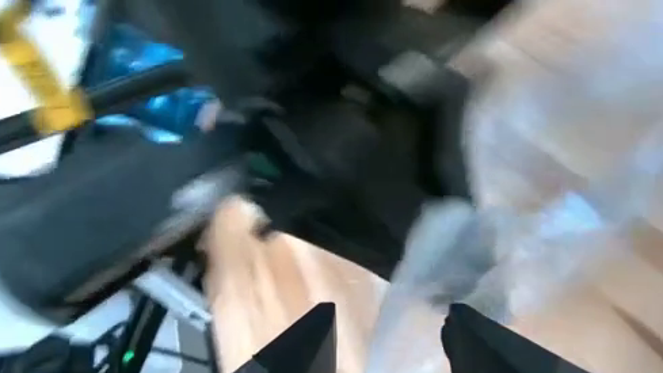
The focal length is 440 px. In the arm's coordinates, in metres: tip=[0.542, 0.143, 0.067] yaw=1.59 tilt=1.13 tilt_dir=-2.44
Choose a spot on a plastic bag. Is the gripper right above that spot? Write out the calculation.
Plastic bag: pixel (624, 110)
Spot straight below the gripper: (395, 319)
Gap right in the image ≈ 0.041 m
Gap up in the image ≈ 0.074 m
Image right, in the arm's axes = (cos(yaw), sin(yaw)) = (cos(1.59), sin(1.59)) = (-0.019, 1.000)
Image up, in the arm's axes = (-sin(yaw), cos(yaw)) = (-1.000, -0.019)
Move = gap right × image right + gap up × image up = 0.041 × (-0.019, 1.000) + 0.074 × (-1.000, -0.019) = (-0.075, 0.040) m
New position = tip + move = (0.542, 0.143) + (-0.075, 0.040) = (0.467, 0.183) m
Length of the move = √((-0.075)² + 0.040²) = 0.085 m
Lined up (within 0.02 m)? 0.085 ≥ 0.02, so no
